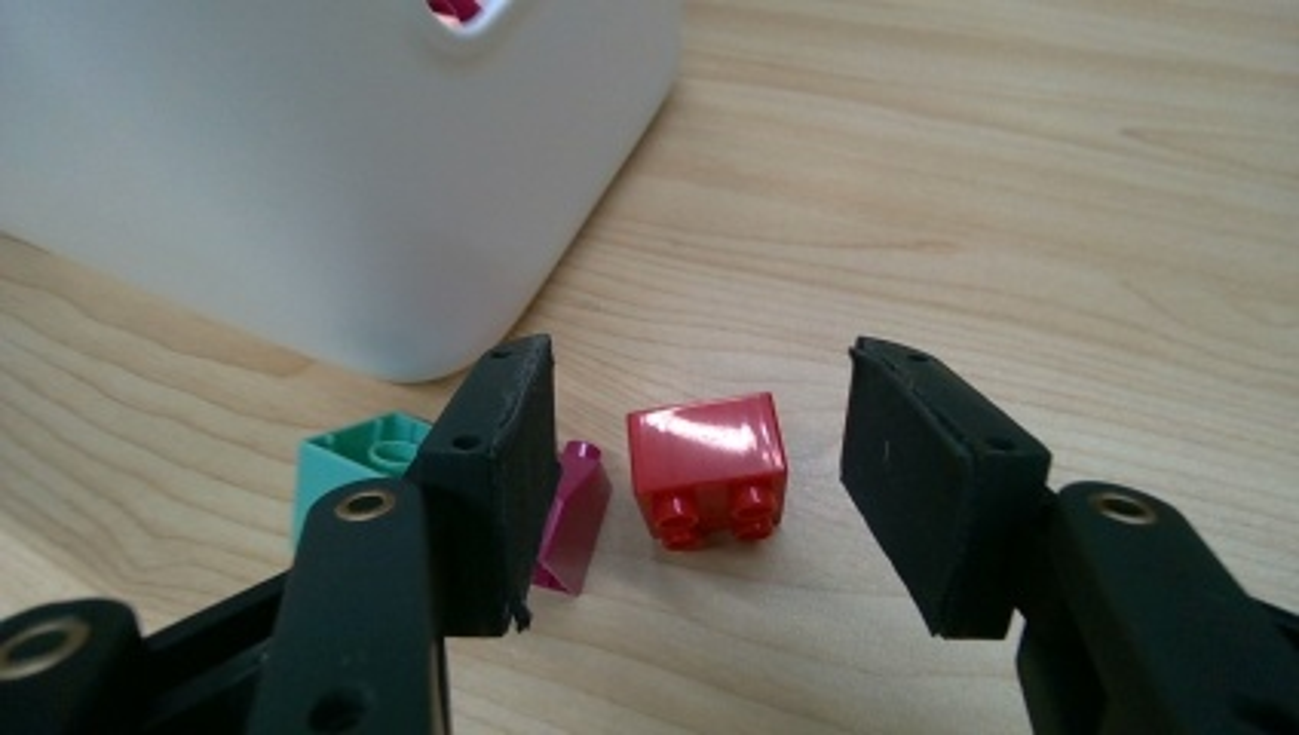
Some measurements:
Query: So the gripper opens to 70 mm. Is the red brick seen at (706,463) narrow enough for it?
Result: Yep.
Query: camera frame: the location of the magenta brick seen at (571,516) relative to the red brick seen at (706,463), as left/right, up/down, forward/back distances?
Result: 27 mm to the left / 12 mm down / 8 mm forward.
